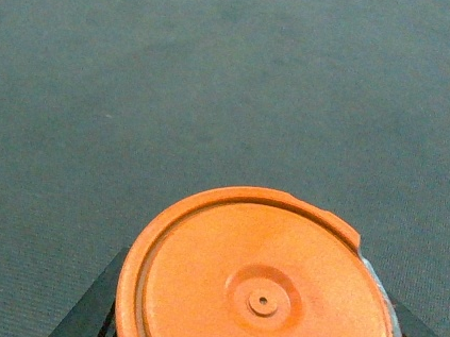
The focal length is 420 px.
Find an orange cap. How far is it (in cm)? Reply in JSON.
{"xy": [252, 307], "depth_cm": 6.6}
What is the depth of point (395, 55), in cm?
52.0
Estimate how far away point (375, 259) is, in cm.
26.8
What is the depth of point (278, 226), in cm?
7.4
